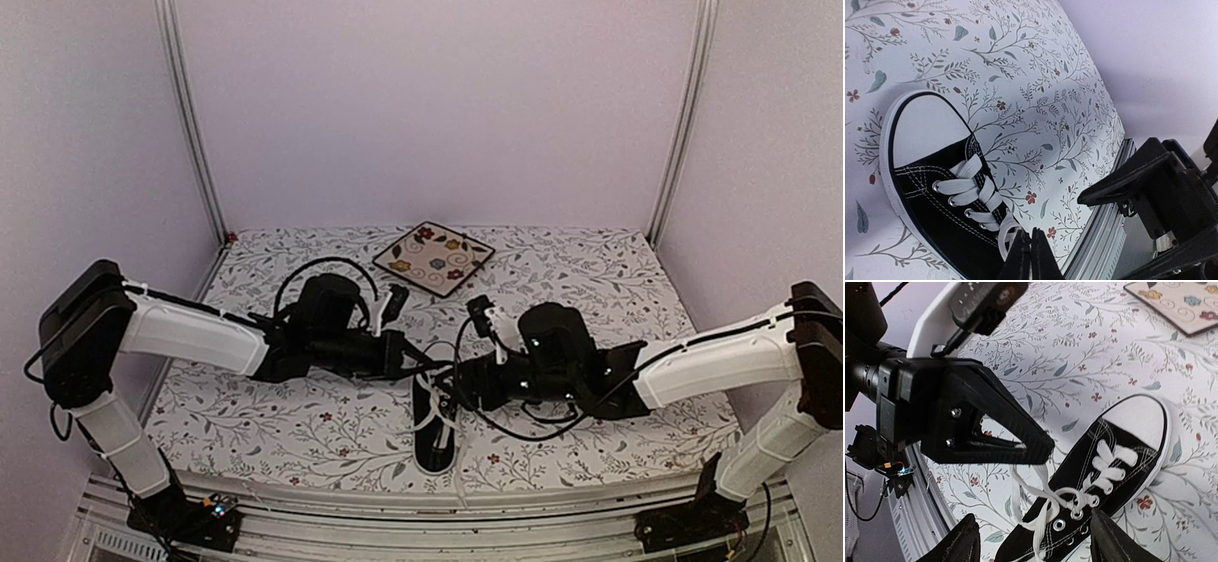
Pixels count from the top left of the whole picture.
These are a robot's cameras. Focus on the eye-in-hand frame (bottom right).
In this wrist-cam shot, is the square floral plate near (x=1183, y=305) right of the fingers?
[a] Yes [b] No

a

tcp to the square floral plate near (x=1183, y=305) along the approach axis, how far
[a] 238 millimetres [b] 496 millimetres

a

